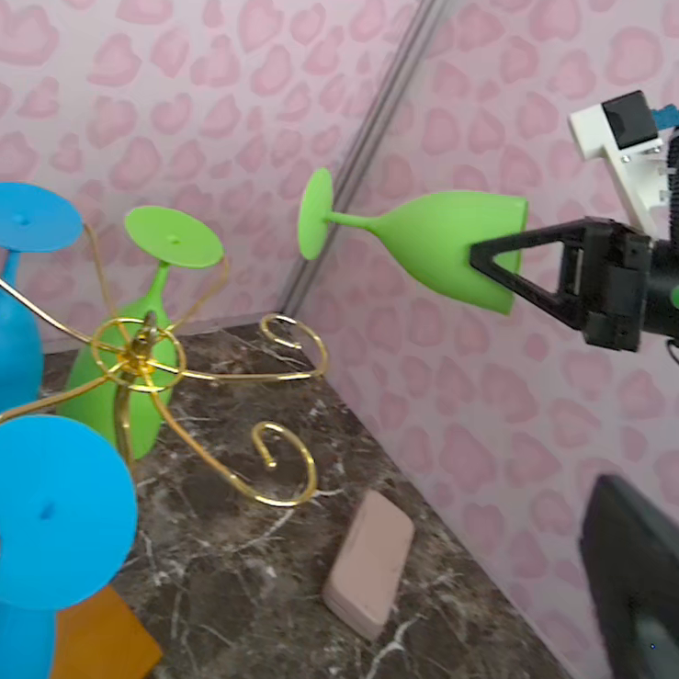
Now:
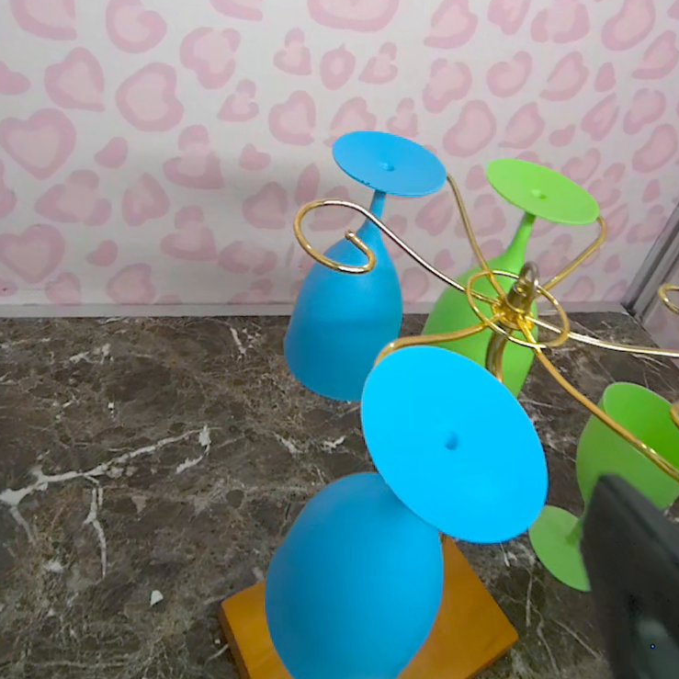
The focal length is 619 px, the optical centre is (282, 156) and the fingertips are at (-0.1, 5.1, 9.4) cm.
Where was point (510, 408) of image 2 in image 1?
[112, 462]
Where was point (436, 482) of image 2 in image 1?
[28, 557]
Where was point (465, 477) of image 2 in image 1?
[57, 544]
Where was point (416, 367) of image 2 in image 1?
[17, 439]
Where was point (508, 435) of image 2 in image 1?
[103, 491]
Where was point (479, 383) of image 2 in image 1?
[81, 444]
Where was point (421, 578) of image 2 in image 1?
[22, 665]
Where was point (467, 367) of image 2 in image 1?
[72, 429]
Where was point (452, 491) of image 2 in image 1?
[44, 562]
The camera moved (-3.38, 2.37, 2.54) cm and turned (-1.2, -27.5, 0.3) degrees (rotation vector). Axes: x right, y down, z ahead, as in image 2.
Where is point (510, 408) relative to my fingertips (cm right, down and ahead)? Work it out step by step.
In image 1: (112, 462)
Lens distortion: small
Corrected for the turn = (112, 462) rotated by (1.2, 27.5, -0.3) degrees = (417, 442)
Shift in x = 417 - 510 = -93 px
Pixels from centre = 417 - 282 = 135 px
Depth = (focal length * move right - pixels from centre * move ahead) / shift = (619 * (-3.38) - 135 * 2.54) / (-93) = (-2092.22 - 342.9) / (-93) = -2435.12 / (-93) = 26.2 cm
Right of the camera: about 9.7 cm
Down from the camera: about 9.9 cm
From the fingertips = (right, down, depth) - fingertips = (9.7, 9.9, 26.2) - (-0.1, 5.1, 9.4) = (9.8, 4.8, 16.8) cm
Between the fingers? no
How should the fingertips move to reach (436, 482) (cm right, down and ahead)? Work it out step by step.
In image 1: (28, 557)
Lens distortion: small
Corrected for the turn = (28, 557) rotated by (1.2, 27.5, -0.3) degrees = (341, 512)
Shift in x = 341 - 436 = -95 px
Pixels from centre = 341 - 282 = 59 px
Depth = (focal length * move right - pixels from centre * move ahead) / shift = (619 * (-3.38) - 59 * 2.54) / (-95) = (-2092.22 - 149.86) / (-95) = -2242.08 / (-95) = 23.6 cm
Right of the camera: about 5.9 cm
Down from the camera: about 11.6 cm
From the fingertips = (right, down, depth) - fingertips = (5.9, 11.6, 23.6) - (-0.1, 5.1, 9.4) = (6.0, 6.5, 14.2) cm
Between the fingers? no
